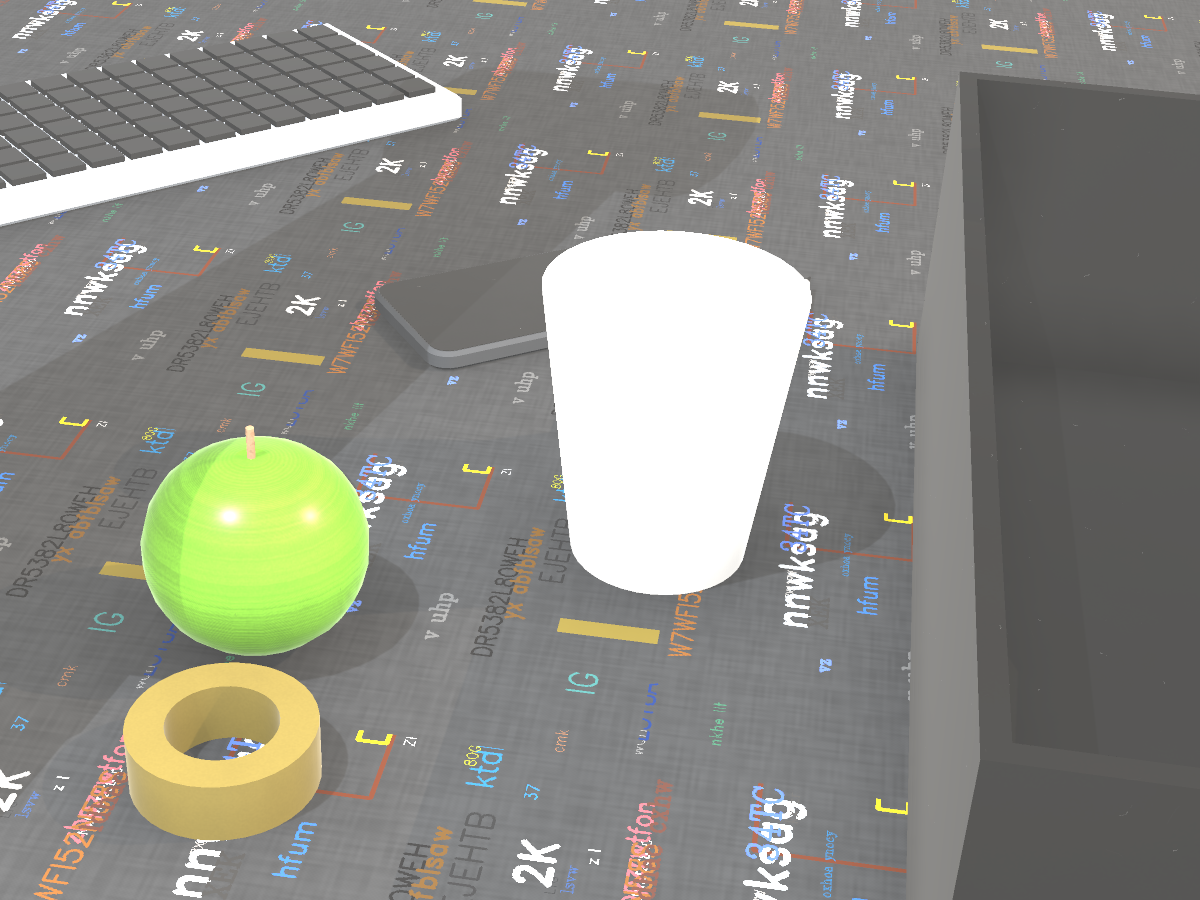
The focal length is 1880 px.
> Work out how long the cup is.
4.7 inches
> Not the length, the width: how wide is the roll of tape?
2.0 inches
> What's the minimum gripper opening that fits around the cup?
2.9 inches
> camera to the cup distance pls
22.4 inches
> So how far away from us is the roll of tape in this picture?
19.7 inches
